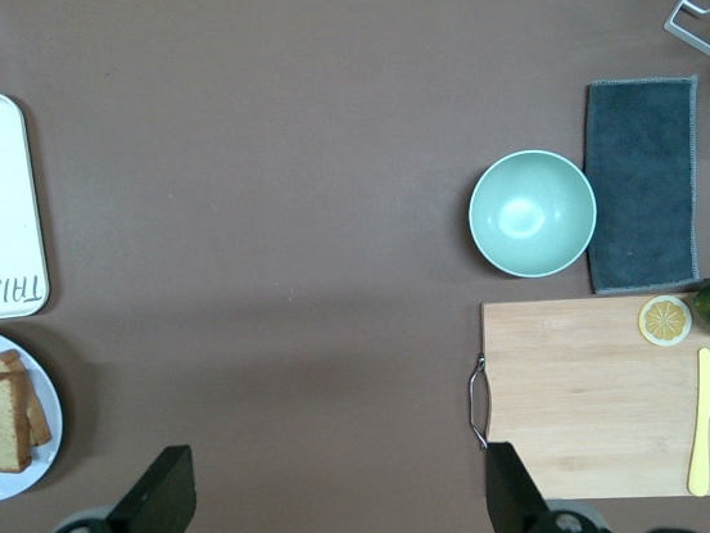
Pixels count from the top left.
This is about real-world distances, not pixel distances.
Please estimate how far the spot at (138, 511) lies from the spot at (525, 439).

Looks like 54.2 centimeters.

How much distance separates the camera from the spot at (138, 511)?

Estimated at 11.5 centimeters.

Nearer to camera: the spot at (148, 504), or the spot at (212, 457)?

Closer: the spot at (148, 504)

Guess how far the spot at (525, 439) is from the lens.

Around 57.2 centimeters.

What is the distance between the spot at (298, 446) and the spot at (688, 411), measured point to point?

Best guess: 46.1 centimeters.

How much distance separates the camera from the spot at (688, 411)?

55.6 centimeters or so.

